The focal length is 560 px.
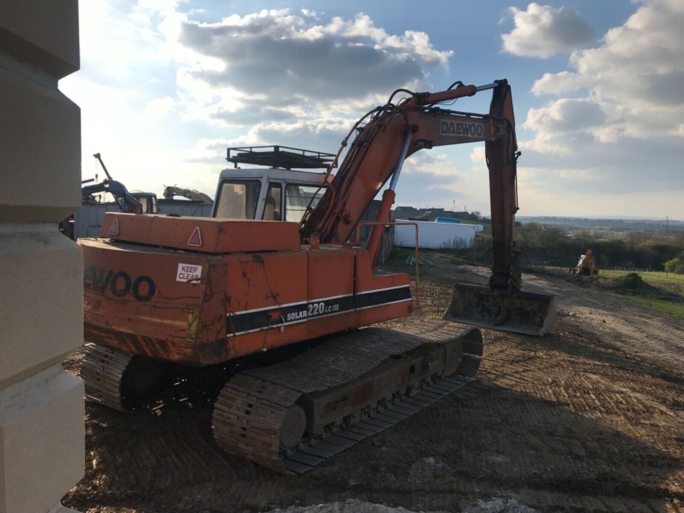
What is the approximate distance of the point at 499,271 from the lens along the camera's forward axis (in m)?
10.2

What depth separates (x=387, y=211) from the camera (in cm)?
711

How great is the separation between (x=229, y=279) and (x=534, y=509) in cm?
302

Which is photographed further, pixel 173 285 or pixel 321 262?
pixel 321 262

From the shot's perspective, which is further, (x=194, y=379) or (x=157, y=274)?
(x=194, y=379)

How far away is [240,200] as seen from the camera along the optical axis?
6.80 meters

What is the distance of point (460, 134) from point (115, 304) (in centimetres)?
564

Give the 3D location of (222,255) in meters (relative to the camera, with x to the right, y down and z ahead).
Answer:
(-0.98, 0.00, 4.57)

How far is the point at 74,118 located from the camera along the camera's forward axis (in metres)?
1.37

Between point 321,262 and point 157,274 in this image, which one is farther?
point 321,262

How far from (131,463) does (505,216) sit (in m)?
7.23

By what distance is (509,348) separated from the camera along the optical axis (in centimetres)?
952

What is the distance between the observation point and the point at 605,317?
13.8m

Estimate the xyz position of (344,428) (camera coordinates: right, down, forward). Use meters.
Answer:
(0.03, 1.76, 5.70)

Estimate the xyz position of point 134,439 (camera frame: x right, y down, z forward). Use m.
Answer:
(-1.96, 1.73, 5.27)

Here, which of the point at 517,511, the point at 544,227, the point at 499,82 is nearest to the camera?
the point at 517,511

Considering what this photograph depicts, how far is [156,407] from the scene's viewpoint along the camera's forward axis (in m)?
6.04

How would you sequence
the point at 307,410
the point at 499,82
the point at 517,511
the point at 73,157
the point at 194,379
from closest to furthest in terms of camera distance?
the point at 73,157 < the point at 517,511 < the point at 307,410 < the point at 194,379 < the point at 499,82

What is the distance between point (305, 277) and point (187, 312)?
1.31 m

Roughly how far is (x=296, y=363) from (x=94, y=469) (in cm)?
194

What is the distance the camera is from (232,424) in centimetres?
478

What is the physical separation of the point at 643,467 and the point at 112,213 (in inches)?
227

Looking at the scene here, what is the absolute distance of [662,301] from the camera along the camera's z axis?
18.3 meters
